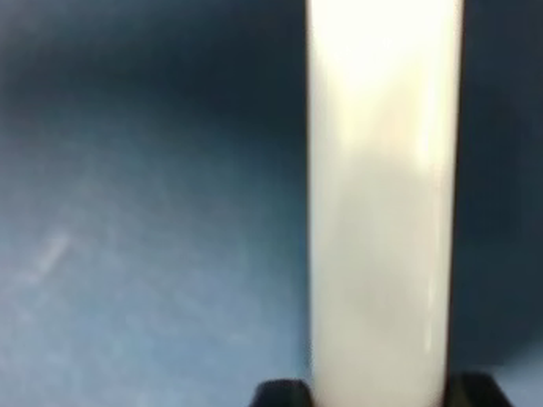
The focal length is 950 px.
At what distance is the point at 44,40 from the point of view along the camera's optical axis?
0.12m

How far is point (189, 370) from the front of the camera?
137mm

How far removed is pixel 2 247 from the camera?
0.13 meters

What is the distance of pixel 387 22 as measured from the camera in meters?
0.09

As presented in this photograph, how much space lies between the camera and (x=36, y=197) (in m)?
0.13

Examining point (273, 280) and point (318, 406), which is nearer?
point (318, 406)

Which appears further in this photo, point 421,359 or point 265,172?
point 265,172

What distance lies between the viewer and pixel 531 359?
0.449ft

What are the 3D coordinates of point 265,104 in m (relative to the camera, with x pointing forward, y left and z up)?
(0.122, 0.001, 0.013)

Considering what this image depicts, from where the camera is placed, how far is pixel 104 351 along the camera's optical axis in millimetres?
137

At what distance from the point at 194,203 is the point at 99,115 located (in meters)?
0.02

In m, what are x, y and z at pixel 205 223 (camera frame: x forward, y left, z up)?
(0.129, 0.009, -0.003)

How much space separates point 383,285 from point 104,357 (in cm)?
5.3

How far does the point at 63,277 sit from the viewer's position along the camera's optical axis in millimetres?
133

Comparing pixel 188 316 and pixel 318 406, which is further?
pixel 188 316

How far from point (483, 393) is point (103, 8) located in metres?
0.07

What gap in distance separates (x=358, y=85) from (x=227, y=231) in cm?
4.1

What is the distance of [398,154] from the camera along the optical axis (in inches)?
3.76

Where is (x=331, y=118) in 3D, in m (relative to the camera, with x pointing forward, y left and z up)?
(0.096, -0.006, 0.009)

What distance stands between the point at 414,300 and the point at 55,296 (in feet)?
0.19
